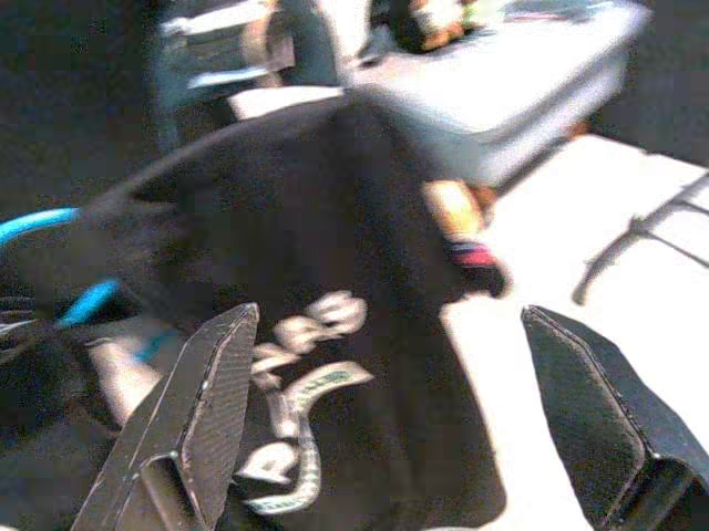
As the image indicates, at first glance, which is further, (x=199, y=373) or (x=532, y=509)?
(x=532, y=509)

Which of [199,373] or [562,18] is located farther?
[562,18]

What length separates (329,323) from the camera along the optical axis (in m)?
0.348

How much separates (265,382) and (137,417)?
11.03 inches

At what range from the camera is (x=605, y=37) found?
3.095ft

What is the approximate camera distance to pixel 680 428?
0.226 ft

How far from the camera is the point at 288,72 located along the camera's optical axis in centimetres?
77.1

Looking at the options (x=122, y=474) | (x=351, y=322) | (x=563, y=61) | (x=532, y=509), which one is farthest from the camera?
(x=563, y=61)

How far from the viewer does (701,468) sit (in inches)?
2.49

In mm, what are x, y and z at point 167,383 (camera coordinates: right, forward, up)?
(-33, 79, -22)

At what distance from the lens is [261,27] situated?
71.0 cm

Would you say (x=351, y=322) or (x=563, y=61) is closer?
(x=351, y=322)

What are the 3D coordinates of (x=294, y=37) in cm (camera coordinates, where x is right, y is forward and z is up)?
(-10.0, 75.0, 37.1)

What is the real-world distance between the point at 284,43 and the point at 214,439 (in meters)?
0.776

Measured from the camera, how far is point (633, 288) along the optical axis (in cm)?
90.5

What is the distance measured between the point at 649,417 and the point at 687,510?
1.3 centimetres

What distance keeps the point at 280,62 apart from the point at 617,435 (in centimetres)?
78.5

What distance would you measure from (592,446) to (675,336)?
934 millimetres

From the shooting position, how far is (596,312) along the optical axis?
2.938 feet

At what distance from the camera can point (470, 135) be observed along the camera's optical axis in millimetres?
908

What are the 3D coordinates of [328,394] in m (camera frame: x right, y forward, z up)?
(-0.021, 0.376, -0.115)

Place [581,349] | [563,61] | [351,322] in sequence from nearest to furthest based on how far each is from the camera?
[581,349] < [351,322] < [563,61]

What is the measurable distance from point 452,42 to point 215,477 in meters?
1.126
